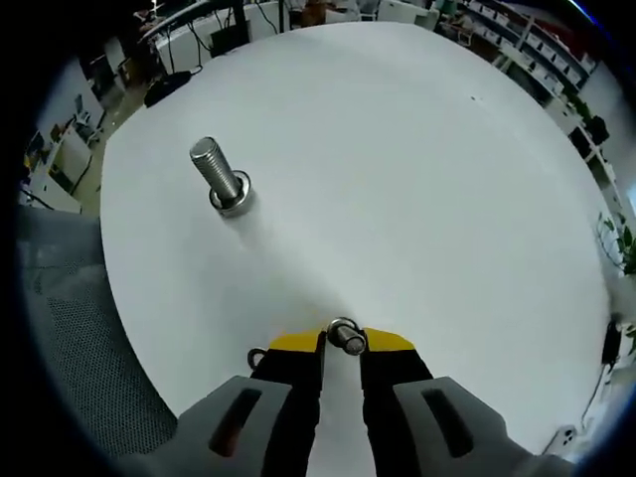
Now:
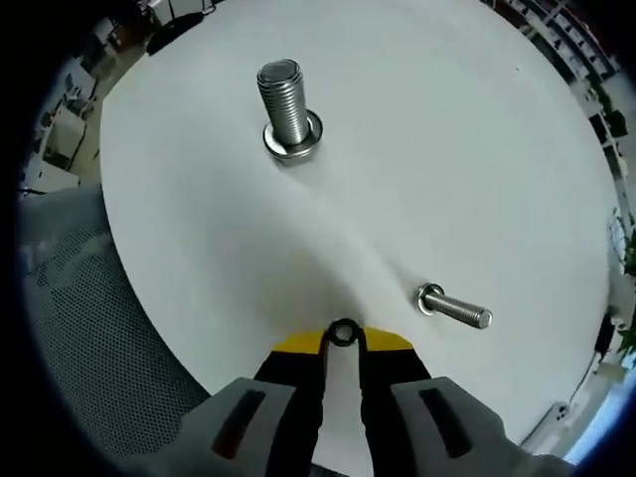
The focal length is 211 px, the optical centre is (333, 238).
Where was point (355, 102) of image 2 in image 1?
[289, 160]
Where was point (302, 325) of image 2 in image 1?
[234, 347]
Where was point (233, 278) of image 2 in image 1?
[185, 304]
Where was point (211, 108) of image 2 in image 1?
[183, 168]
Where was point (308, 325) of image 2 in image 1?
[238, 348]
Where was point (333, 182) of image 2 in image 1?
[262, 229]
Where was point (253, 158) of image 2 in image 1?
[207, 211]
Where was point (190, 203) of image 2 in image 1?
[162, 243]
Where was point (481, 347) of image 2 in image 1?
hidden
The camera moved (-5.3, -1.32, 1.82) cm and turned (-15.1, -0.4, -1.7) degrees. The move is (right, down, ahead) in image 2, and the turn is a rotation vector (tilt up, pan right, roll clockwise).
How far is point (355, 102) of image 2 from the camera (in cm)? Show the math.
In image 1: (289, 160)
Lens distortion: too large to triangulate
Depth ~ 13.7 cm
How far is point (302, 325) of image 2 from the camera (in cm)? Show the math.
In image 1: (234, 347)
Lens distortion: too large to triangulate
Depth ~ 12.3 cm
